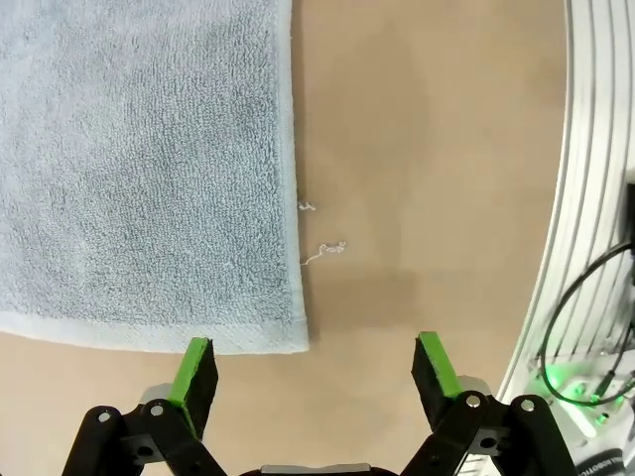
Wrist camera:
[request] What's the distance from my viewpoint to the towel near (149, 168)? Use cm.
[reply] 14.8
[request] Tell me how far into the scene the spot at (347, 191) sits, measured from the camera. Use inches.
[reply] 5.9
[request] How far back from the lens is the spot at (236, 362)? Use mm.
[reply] 184
